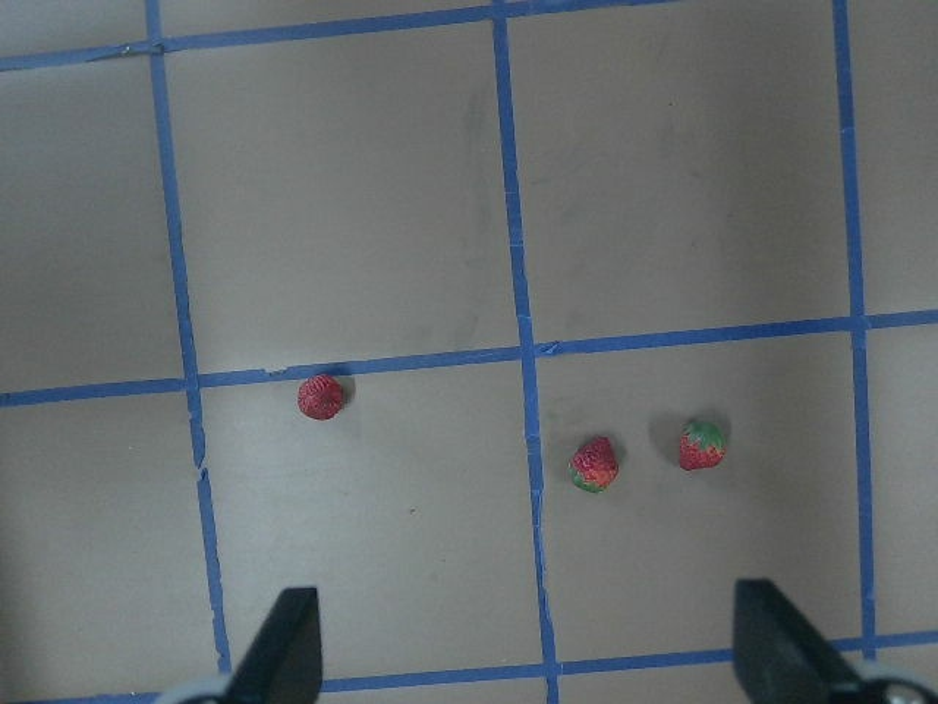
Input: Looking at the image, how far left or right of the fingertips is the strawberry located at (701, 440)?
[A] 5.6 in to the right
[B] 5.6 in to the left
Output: A
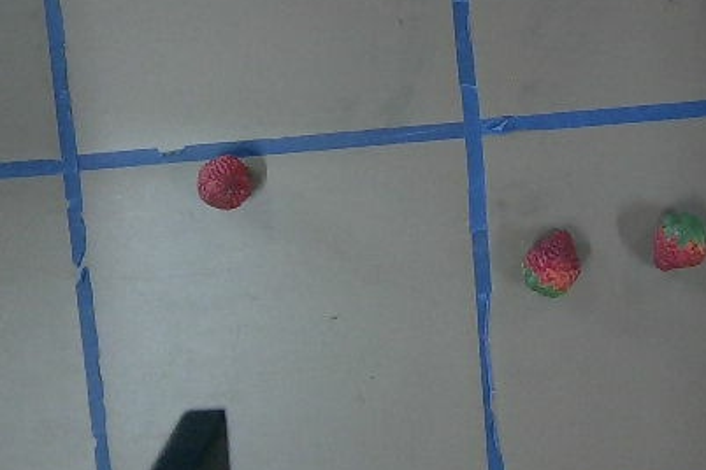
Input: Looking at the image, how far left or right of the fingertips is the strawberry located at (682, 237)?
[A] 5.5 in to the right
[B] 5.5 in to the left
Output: A
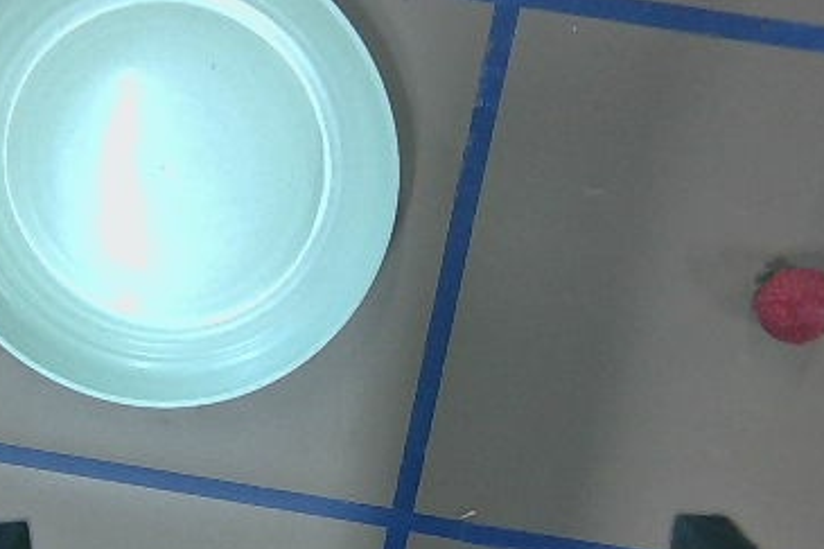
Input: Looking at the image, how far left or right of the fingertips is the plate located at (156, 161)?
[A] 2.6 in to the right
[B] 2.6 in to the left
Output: B
